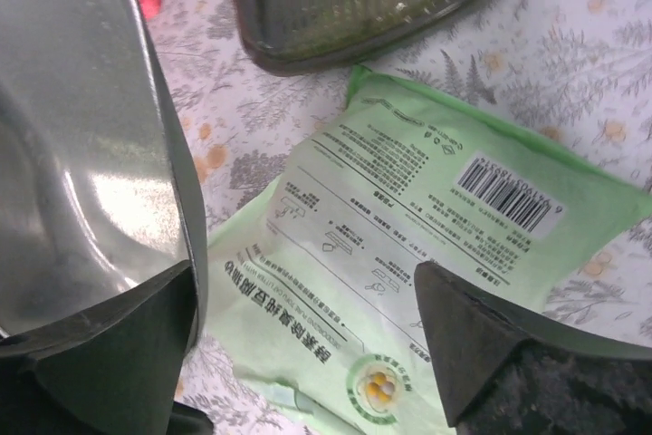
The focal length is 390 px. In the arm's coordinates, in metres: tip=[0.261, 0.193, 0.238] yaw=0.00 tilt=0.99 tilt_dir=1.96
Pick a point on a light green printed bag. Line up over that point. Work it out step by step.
Light green printed bag: at (422, 181)
Going straight down, the gripper lands at: (424, 247)
Offset right in the picture ≈ -0.002 m
Offset up in the picture ≈ 0.051 m
Picture right, in the arm's axes = (cos(yaw), sin(yaw)) = (cos(0.00), sin(0.00)) = (1.000, 0.000)
Picture up, in the arm's axes = (-sin(yaw), cos(yaw)) = (0.000, 1.000)
Move = offset right · picture right + offset up · picture up = -0.002 · (1.000, 0.000) + 0.051 · (0.000, 1.000) = (-0.002, 0.051) m
New position = tip + move = (0.261, 0.193) + (-0.002, 0.051) = (0.259, 0.244) m
Distance to move = √((-0.002)² + 0.051²) = 0.051 m
Lined up before moving (within 0.02 m)? 0.051 ≥ 0.02, so no
